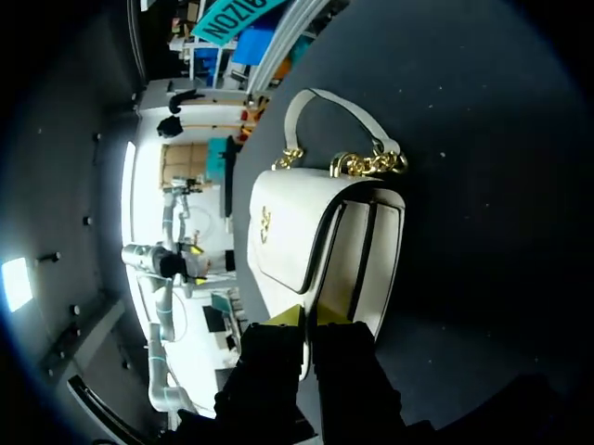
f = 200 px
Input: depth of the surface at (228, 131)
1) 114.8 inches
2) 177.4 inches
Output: 1)
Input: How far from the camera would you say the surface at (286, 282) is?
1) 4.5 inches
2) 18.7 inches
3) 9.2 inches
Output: 1)
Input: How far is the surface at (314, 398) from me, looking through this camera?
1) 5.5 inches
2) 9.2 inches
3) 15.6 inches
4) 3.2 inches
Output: 2)
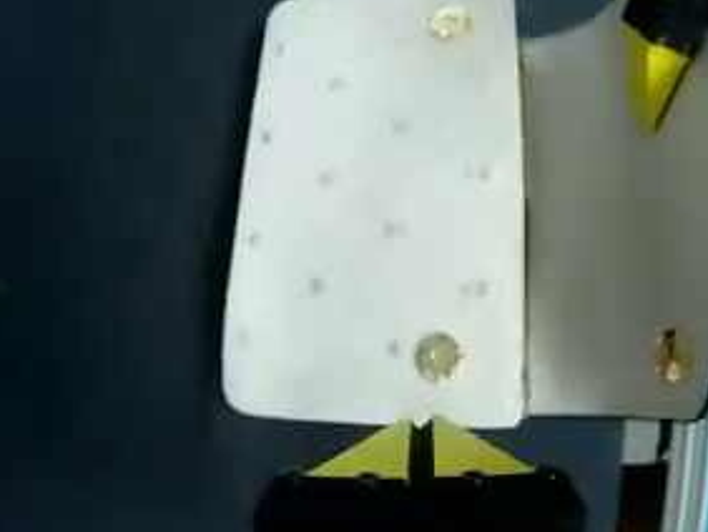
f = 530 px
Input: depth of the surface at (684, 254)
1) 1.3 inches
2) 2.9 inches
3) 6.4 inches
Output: 3)
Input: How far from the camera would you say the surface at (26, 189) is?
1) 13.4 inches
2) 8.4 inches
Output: 2)
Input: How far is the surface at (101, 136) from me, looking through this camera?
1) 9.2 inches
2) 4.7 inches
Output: 1)
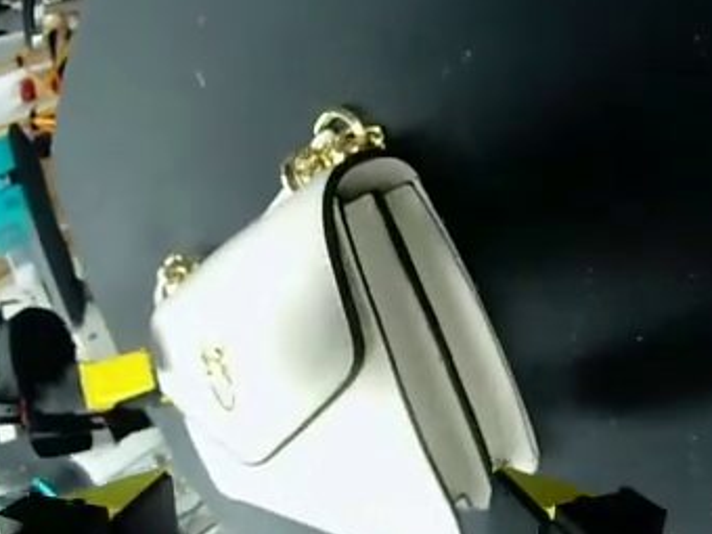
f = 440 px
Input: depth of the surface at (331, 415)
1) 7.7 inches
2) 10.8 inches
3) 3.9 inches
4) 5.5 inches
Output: 4)
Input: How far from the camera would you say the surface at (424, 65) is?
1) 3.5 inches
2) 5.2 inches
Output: 2)
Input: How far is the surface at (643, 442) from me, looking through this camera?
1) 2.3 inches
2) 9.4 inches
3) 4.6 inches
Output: 3)
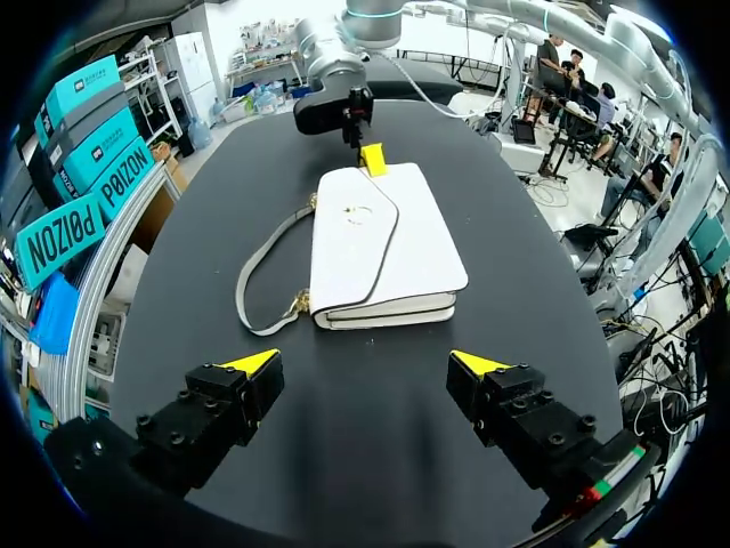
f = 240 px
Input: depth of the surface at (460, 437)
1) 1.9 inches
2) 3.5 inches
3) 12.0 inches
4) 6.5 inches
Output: 4)
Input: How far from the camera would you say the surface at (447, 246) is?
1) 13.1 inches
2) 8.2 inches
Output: 2)
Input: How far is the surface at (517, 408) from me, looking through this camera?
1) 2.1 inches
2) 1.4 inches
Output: 1)
